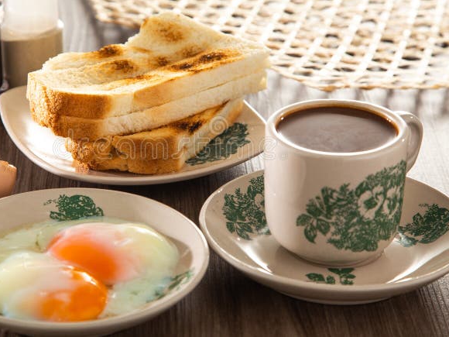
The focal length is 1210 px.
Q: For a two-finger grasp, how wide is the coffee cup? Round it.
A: Close to 8 cm.
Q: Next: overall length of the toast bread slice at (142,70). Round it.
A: Roughly 15 cm.
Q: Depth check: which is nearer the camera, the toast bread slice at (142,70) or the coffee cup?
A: Should be the coffee cup.
